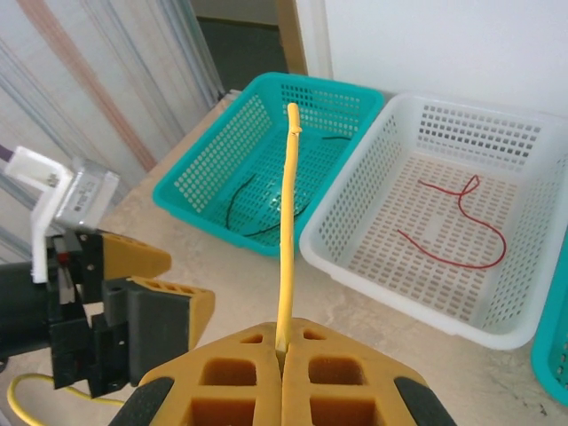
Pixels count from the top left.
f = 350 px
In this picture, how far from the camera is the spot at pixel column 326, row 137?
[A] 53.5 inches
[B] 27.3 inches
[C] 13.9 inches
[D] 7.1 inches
B
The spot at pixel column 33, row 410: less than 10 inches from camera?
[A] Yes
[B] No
B
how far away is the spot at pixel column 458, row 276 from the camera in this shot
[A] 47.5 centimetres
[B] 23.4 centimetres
A
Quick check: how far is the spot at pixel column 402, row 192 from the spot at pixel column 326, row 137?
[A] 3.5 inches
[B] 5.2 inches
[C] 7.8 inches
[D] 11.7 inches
C
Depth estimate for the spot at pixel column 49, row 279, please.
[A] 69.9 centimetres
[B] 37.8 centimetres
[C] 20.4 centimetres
C
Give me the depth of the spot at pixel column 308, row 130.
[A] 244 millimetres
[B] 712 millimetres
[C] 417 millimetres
B
